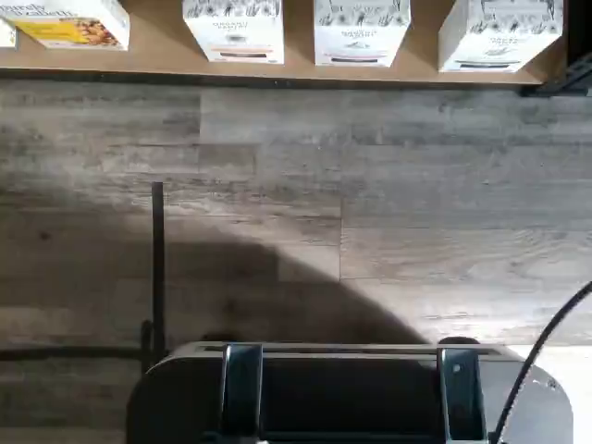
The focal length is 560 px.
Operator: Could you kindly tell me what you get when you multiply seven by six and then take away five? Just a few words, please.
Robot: Thirty-seven
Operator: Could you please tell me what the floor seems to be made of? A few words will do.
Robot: Wood or wood-look planks
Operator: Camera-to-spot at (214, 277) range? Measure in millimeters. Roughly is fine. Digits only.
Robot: 965
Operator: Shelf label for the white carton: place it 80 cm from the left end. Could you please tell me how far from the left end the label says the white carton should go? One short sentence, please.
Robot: The label says it should go 80 cm from the left end.
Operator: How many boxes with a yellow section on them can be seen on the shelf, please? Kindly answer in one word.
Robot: One
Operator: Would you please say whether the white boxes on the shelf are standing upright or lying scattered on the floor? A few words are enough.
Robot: Standing upright
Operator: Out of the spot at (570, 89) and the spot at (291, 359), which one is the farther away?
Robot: spot at (570, 89)
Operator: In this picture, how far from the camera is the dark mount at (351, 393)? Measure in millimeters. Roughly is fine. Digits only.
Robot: 561
